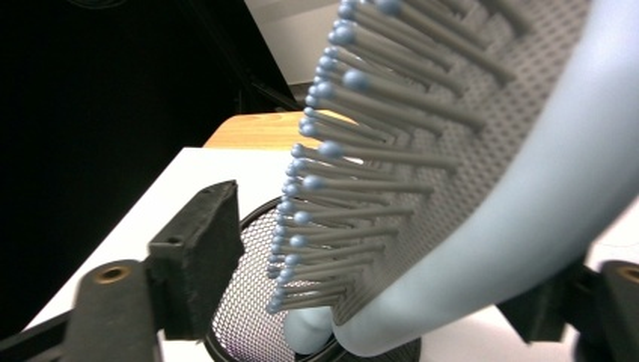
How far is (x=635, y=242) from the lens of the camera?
0.178 meters

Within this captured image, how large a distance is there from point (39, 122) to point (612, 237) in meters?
1.255

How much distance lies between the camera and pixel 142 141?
1184 mm

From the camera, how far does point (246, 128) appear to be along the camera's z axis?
501 mm

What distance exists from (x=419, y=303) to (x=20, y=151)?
1.218 m

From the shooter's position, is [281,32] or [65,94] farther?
[281,32]

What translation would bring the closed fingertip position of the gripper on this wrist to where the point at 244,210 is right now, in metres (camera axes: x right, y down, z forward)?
(-0.085, 0.024, 0.228)

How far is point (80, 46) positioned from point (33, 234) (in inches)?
23.24

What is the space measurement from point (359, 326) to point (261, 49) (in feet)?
4.828

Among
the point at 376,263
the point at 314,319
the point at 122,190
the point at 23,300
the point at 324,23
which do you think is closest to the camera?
the point at 376,263

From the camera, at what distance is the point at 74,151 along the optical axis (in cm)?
101.7

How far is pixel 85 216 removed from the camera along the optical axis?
1045 millimetres

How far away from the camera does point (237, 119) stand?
533 mm

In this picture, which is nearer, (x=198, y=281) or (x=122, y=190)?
(x=198, y=281)

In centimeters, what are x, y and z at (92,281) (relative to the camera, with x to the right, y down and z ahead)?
(-4.2, 1.9, 6.1)

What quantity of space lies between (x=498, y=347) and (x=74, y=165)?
47.81 inches

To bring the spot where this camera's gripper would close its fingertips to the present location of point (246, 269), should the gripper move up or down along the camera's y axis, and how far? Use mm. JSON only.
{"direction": "down", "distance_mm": 40}

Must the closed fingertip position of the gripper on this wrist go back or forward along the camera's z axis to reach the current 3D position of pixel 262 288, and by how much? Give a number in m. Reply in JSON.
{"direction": "forward", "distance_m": 0.064}

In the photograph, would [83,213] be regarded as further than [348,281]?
Yes

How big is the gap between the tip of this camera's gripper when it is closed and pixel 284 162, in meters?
0.261

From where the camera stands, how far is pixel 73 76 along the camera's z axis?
100.8cm

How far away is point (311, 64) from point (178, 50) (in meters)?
0.573

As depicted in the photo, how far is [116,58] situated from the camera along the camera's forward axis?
3.616 feet

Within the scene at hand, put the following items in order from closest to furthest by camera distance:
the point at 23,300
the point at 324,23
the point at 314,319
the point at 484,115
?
the point at 484,115, the point at 314,319, the point at 23,300, the point at 324,23

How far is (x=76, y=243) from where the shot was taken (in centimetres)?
102.7

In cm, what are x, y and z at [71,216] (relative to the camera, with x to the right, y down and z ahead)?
(-77.2, 11.2, 101.5)

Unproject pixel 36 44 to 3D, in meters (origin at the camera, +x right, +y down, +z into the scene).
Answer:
(-0.812, -0.392, 0.938)
